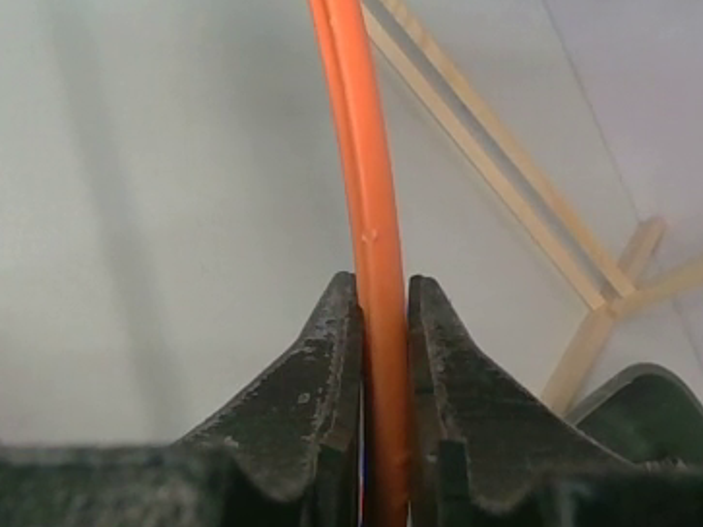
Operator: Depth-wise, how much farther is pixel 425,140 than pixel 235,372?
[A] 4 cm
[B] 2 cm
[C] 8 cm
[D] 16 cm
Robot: [D] 16 cm
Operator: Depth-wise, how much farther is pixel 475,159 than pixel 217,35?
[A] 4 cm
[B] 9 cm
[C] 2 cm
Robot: [B] 9 cm
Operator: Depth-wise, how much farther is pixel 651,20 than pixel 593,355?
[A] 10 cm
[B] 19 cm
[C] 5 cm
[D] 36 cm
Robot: [A] 10 cm
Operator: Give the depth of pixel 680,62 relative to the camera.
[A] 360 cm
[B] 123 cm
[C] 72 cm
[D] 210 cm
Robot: [C] 72 cm
